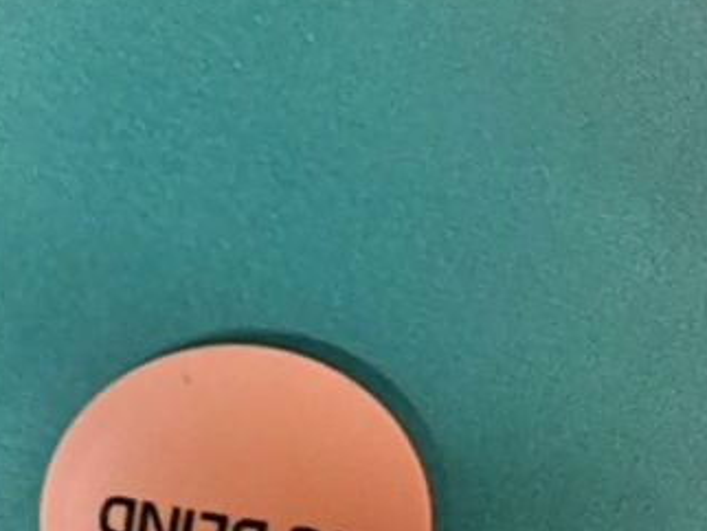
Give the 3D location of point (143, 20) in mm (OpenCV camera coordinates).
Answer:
(-25, -30, 85)

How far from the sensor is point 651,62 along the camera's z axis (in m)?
0.096

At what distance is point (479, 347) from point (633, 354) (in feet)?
0.075

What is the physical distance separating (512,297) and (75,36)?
64 mm

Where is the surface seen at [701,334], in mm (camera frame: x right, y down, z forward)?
(50, 10, 99)

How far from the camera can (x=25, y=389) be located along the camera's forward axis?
8.5cm

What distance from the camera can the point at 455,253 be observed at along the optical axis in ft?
0.304

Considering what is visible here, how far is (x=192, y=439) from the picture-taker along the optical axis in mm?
86

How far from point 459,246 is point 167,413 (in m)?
0.041

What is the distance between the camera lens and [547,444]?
0.315 ft

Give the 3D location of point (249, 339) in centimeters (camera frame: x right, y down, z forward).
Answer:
(-1.3, 0.9, 8.9)

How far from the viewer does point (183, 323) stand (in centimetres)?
8.8

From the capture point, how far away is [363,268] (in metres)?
0.091

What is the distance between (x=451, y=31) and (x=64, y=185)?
0.052m

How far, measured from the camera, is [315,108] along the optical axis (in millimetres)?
89

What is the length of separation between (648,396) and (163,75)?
0.253ft

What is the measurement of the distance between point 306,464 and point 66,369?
3.2 centimetres

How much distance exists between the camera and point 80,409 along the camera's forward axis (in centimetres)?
8.6
